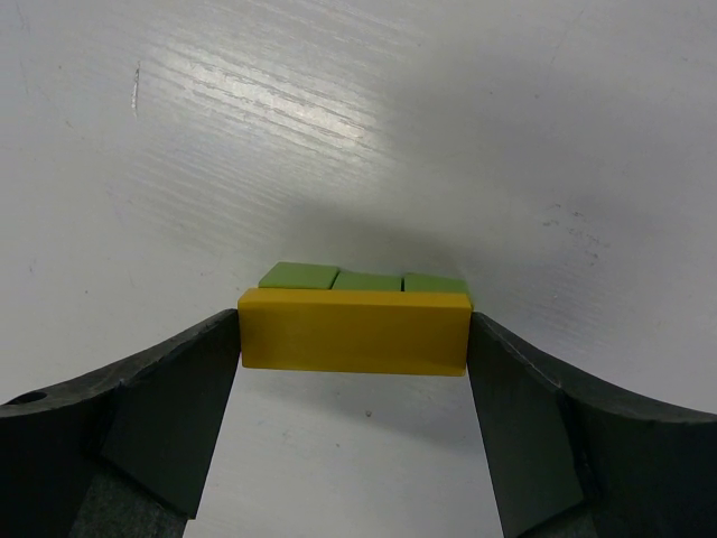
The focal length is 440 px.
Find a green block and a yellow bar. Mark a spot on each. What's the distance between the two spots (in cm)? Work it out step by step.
Green block: at (289, 275), depth ≈ 16.3 cm
Yellow bar: at (295, 330), depth ≈ 14.4 cm
Gap across the image ≈ 1.8 cm
Depth gap = 16.3 − 14.4 = 1.9 cm
Distance = √(gap across the image² + depth gap²) = √(1.8² + 1.9²) = 2.6 cm
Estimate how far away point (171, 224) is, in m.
0.178
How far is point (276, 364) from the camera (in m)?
0.149
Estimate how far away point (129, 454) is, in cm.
8.2
